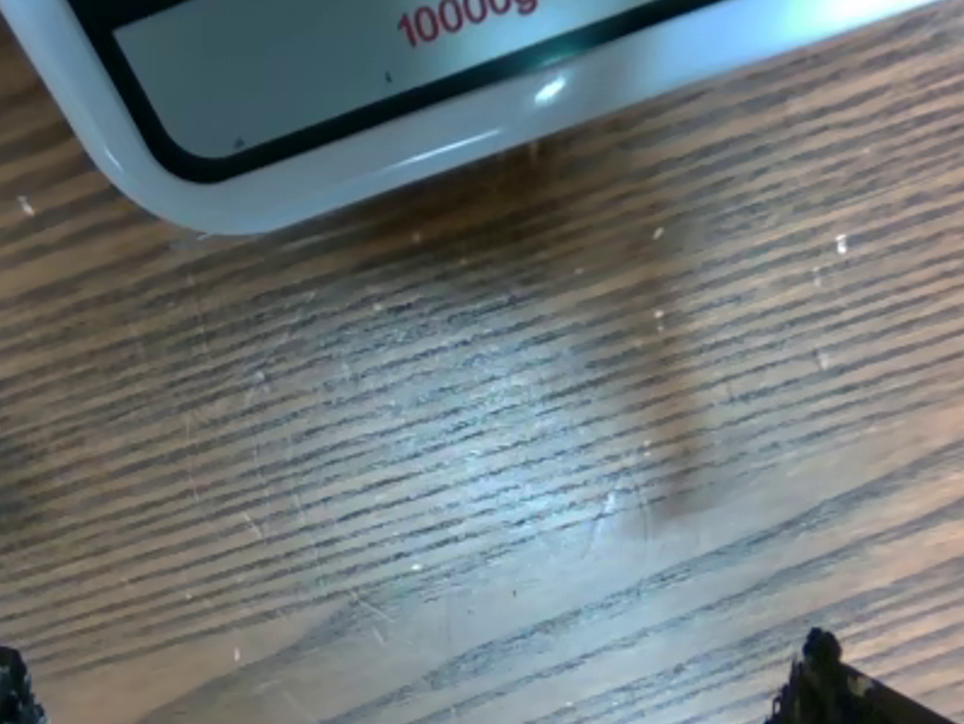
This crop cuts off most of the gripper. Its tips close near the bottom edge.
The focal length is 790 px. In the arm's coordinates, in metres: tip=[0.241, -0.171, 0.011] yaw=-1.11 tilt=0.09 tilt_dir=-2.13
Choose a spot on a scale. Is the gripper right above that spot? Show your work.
Scale: pixel (265, 98)
Going straight down, the gripper lands at: (408, 569)
Error right in the image ≈ -0.013 m
Error up in the image ≈ 0.067 m
Image right, in the arm's axes = (cos(yaw), sin(yaw)) = (cos(-1.11), sin(-1.11)) = (0.445, -0.896)
Image up, in the arm's axes = (-sin(yaw), cos(yaw)) = (0.896, 0.445)
Move = error right × image right + error up × image up = -0.013 × (0.445, -0.896) + 0.067 × (0.896, 0.445) = (0.054, 0.041) m
New position = tip + move = (0.241, -0.171) + (0.054, 0.041) = (0.295, -0.130) m
Distance to move = √(0.054² + 0.041²) = 0.068 m
Lined up (within 0.02 m)? 0.068 ≥ 0.02, so no
